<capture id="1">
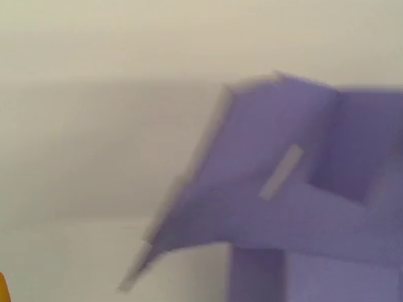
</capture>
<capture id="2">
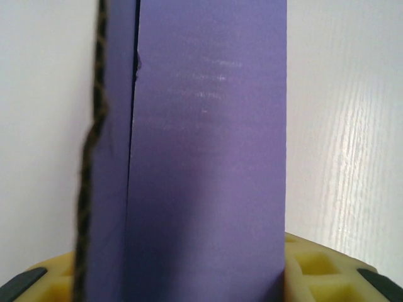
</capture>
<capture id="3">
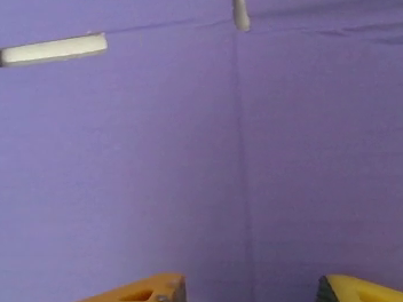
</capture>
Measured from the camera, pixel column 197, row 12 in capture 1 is 39.4 centimetres away.
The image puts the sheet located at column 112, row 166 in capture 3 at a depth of 11.5 centimetres.
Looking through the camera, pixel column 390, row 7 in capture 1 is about 49.8 centimetres away.
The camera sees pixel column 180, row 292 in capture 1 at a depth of 25.3 centimetres.
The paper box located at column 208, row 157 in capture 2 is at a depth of 6.8 centimetres.
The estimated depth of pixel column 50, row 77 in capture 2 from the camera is 23.3 centimetres.
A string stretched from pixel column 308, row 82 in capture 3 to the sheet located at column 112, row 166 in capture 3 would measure 5.3 centimetres.
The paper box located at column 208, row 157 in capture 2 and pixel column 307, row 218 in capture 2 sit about 14.9 centimetres from each other.
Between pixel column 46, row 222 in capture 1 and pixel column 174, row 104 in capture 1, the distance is 13.6 centimetres.
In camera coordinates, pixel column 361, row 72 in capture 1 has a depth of 41.5 centimetres.
